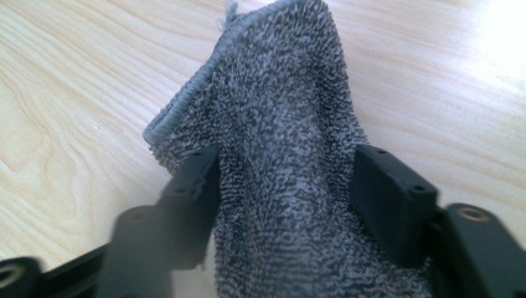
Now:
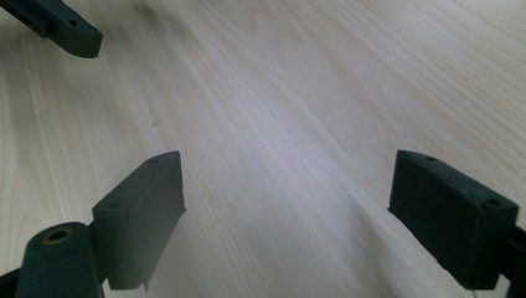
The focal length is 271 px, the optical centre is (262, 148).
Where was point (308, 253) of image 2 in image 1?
out of view
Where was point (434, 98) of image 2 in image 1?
[93, 98]
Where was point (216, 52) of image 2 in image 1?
out of view
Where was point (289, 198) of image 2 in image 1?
out of view
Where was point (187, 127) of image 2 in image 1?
out of view
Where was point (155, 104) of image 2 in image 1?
out of view
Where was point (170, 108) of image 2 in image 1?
out of view
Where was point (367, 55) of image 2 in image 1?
[47, 78]
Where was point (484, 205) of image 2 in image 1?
on the gripper
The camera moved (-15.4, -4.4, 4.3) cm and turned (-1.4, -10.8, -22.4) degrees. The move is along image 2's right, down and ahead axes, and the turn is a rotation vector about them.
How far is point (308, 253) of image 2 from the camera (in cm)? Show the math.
Same point in image 1: out of view, so can't triangulate
Estimated depth ≈ 12.0 cm
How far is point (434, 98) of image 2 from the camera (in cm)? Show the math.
Same point in image 1: (93, 98)
Lens distortion: small
Corrected for the turn = (93, 98) rotated by (1.4, 10.8, 22.4) degrees = (185, 49)
Shift in x = 185 - 434 = -249 px
Pixels from centre = 185 - 262 = -77 px
Depth = (focal length * move right - pixels from centre * move ahead) / shift = (271 * (-15.4) - (-77) * 4.3) / (-249) = (-4173.4 - (-331.1)) / (-249) = -3842.3 / (-249) = 15.4 cm
